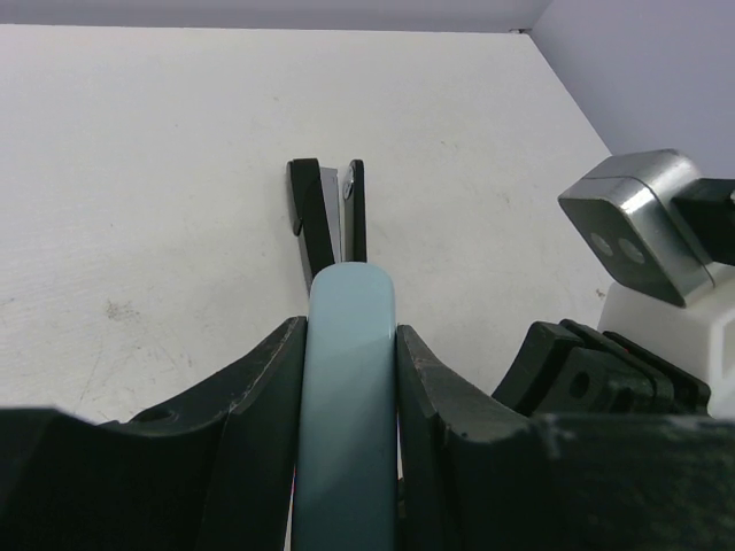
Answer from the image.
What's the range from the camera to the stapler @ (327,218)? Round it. Roughly 36 cm from the viewpoint.
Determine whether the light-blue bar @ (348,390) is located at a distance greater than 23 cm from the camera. no
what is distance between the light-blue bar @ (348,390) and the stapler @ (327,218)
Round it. ~25 cm
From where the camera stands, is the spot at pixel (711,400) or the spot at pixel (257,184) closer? The spot at pixel (711,400) is closest.
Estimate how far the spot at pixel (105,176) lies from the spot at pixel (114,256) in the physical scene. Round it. Best guess: 7 cm.
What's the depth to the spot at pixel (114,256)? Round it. 31 cm or so.
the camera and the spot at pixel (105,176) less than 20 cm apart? no
